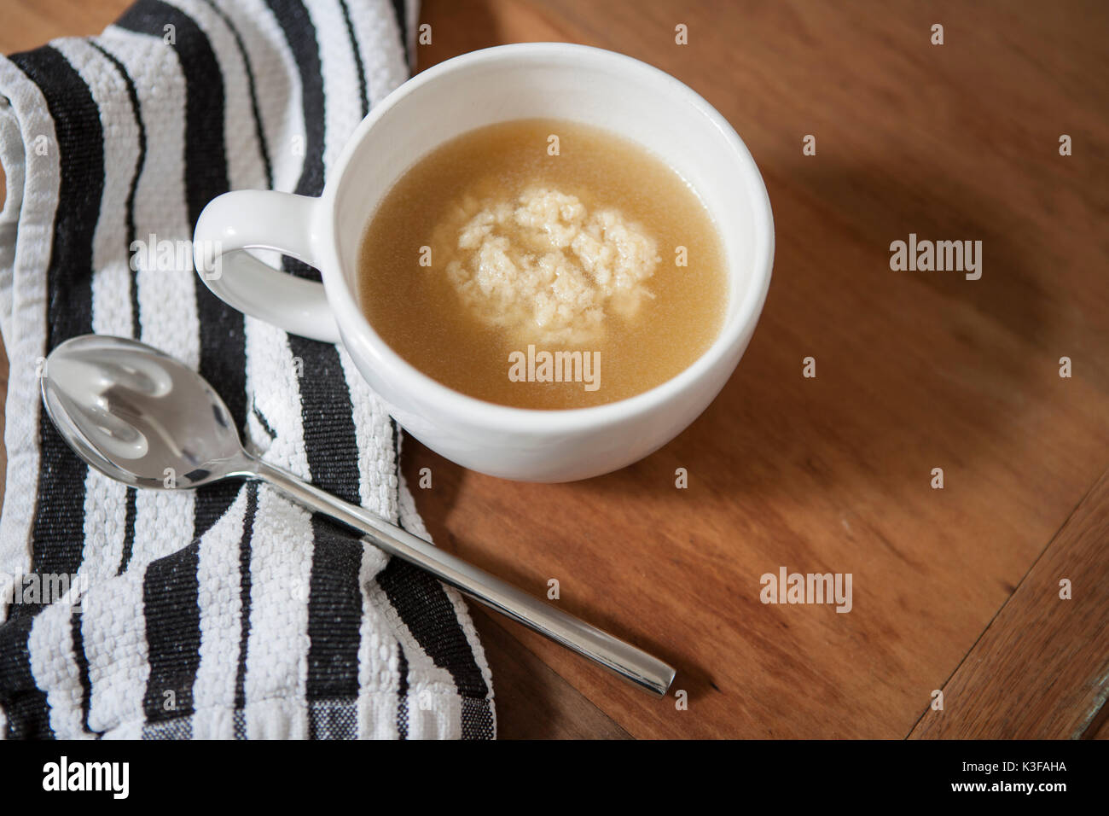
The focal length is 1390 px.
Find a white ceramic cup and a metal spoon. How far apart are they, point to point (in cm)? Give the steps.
White ceramic cup: at (438, 124), depth: about 36.4 cm
Metal spoon: at (206, 445), depth: about 36.5 cm
Difference across the image: about 10.4 cm
Depth difference = 36.5 - 36.4 = 0.1 cm
Total distance = sqrt(difference across the image^2 + depth difference^2) = sqrt(10.4^2 + 0.1^2) = 10.4 cm
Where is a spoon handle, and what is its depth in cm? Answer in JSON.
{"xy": [481, 583], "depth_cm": 34.9}
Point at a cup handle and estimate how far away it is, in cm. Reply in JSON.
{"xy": [256, 276], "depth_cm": 35.4}
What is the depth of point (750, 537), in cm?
36.5
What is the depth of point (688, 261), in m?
0.36
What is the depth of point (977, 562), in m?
0.36
